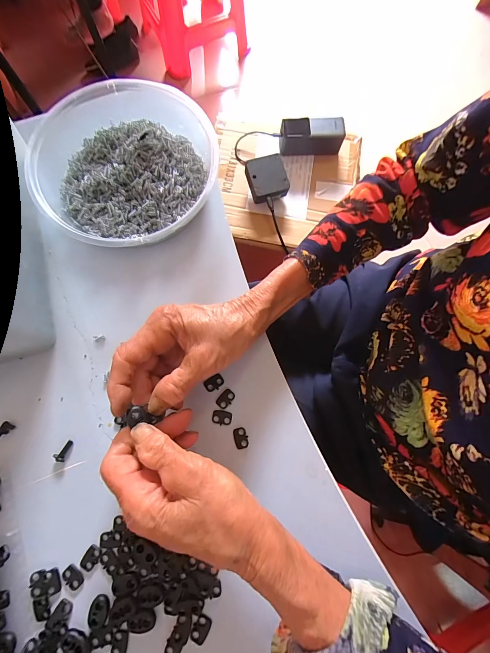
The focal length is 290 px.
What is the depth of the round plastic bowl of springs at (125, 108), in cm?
31.4
